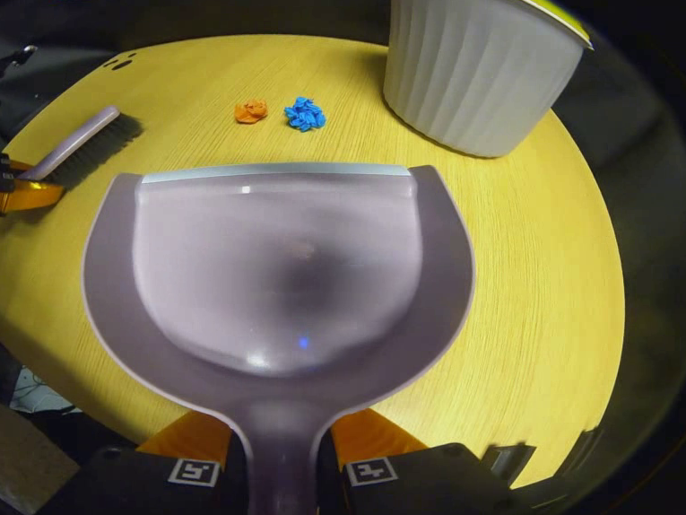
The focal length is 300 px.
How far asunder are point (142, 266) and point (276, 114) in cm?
24.4

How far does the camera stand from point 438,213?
0.547 feet

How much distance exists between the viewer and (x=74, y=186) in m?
0.21

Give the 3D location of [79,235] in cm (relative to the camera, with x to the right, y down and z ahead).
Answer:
(-24.8, -2.7, 18.9)

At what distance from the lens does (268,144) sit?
0.852 feet

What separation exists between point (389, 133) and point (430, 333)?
0.25m

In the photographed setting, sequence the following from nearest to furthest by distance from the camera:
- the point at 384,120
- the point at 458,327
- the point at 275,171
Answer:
the point at 458,327 → the point at 275,171 → the point at 384,120

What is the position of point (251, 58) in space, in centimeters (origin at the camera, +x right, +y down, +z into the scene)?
(-12.9, -38.8, 36.1)

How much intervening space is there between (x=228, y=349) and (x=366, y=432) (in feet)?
0.29

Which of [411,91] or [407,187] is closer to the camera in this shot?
[407,187]

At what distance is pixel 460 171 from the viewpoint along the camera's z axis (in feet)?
0.91

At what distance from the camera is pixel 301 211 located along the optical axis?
0.17 m

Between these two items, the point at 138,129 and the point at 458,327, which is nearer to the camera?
the point at 458,327

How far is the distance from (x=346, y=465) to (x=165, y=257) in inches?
6.10

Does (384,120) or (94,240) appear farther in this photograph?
(384,120)

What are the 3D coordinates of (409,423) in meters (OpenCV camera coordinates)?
(0.054, 0.130, 0.170)

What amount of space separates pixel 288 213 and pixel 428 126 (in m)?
0.21

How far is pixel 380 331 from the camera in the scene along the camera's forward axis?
0.509ft

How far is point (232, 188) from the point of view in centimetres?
16.3

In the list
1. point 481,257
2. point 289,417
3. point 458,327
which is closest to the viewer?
point 289,417

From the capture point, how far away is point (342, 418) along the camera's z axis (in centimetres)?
10.5

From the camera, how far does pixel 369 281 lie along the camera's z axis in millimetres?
167

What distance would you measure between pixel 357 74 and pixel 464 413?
1.553 feet
